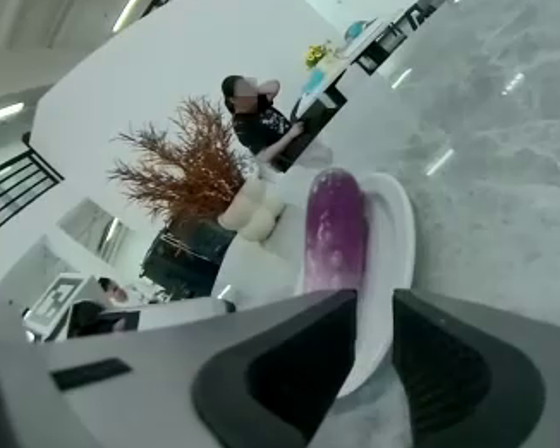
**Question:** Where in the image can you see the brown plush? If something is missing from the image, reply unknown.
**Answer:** unknown

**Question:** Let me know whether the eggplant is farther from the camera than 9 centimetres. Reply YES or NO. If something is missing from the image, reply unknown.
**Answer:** YES

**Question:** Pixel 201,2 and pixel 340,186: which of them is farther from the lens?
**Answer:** pixel 201,2

